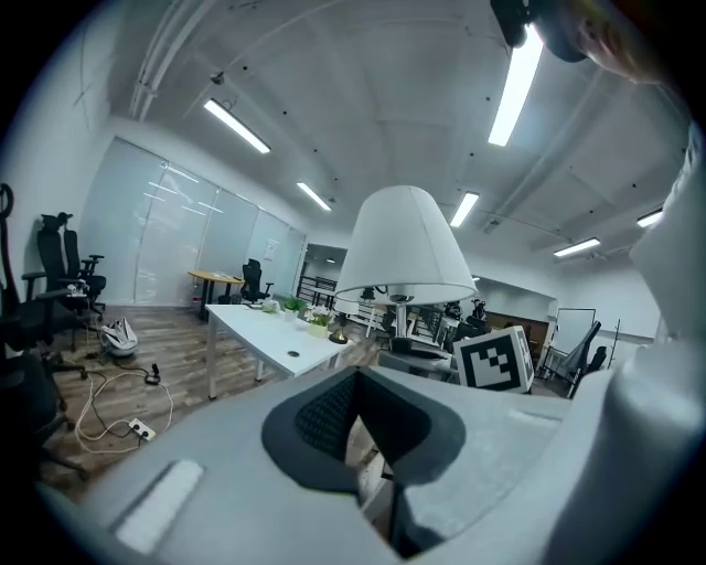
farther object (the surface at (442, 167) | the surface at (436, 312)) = surface at (436, 312)
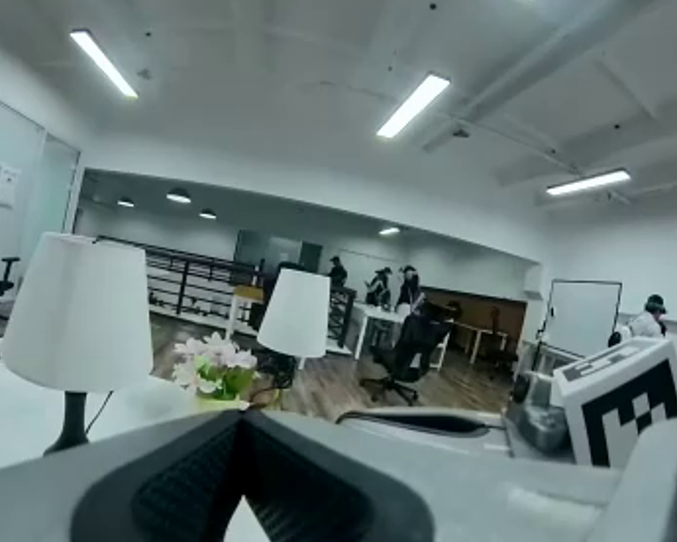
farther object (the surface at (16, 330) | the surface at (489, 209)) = surface at (489, 209)
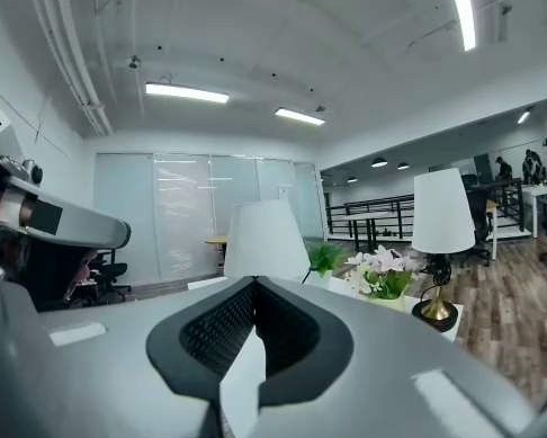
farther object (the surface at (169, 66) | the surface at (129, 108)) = surface at (129, 108)
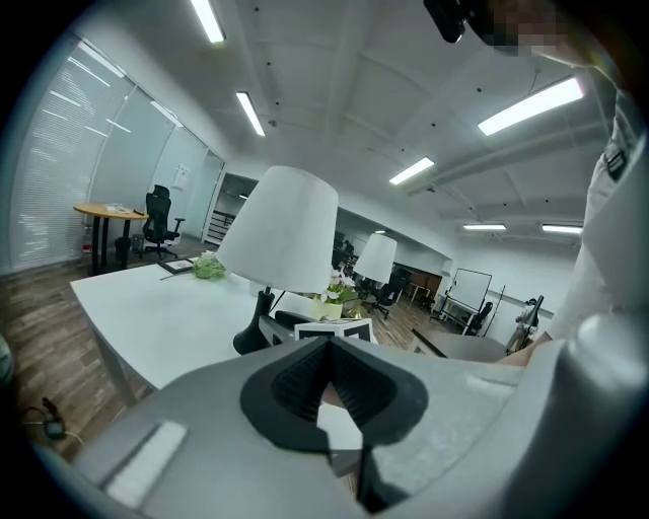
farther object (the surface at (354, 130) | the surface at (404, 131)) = surface at (354, 130)
